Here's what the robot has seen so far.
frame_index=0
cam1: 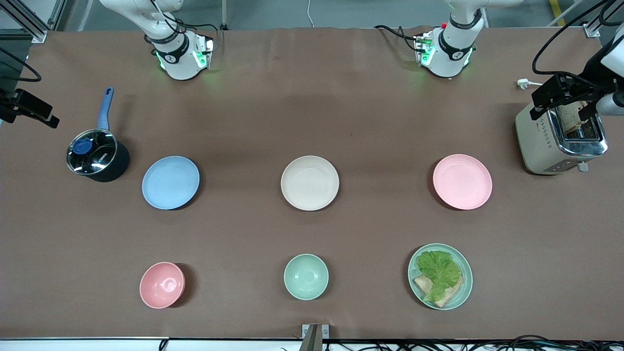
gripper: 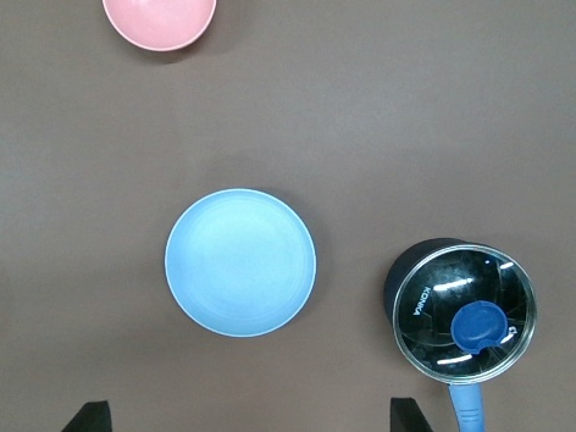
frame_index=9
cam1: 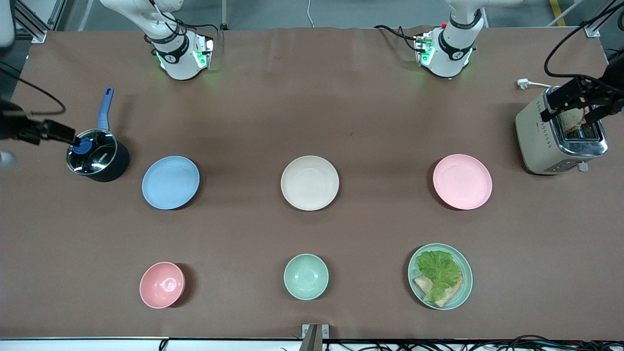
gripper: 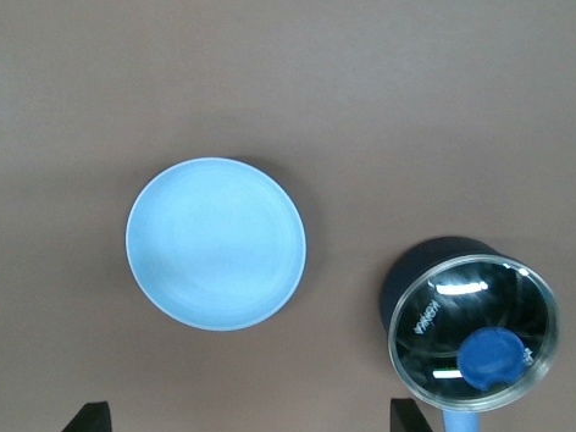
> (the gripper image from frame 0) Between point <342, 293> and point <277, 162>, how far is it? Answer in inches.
about 7.8 inches
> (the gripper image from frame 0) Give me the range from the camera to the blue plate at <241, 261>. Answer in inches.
about 25.1 inches
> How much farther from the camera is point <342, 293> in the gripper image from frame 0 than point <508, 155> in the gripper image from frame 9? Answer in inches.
5.0 inches
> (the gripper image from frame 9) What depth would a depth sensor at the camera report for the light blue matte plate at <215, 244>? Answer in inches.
about 21.3 inches
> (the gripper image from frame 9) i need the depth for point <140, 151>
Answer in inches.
about 20.5 inches
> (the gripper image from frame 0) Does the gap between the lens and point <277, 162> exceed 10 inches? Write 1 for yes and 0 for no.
1
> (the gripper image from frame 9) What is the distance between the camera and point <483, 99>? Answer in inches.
about 19.8 inches
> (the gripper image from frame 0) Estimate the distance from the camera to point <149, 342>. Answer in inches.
about 25.5 inches
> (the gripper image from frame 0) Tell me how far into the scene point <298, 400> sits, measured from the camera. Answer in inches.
about 25.8 inches
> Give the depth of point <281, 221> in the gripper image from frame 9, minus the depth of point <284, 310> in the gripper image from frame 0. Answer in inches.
-4.0 inches
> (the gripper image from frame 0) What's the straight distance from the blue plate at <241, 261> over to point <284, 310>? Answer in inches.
about 3.5 inches
